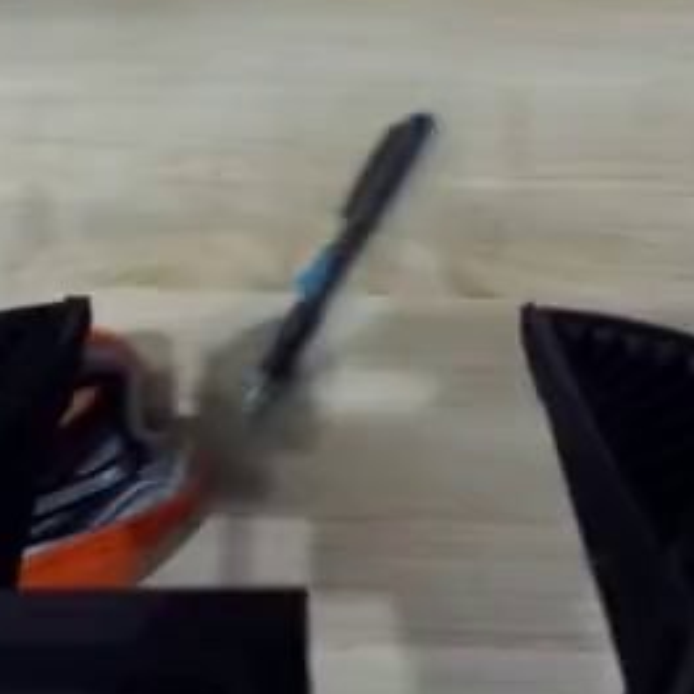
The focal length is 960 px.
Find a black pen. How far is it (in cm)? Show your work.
Pixel: (403, 143)
Edge pixels: (245, 414), (419, 113)
Span in the image = sqrt((419 - 245)**2 + (414 - 113)**2) = 348 px
True span ~ 14.7 cm
Depth = focal length * true span / span in the image = 960 * 14.7 / 348 = 40.6 cm
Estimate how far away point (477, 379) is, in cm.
39.6
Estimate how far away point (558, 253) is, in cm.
40.4
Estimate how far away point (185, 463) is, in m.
0.370
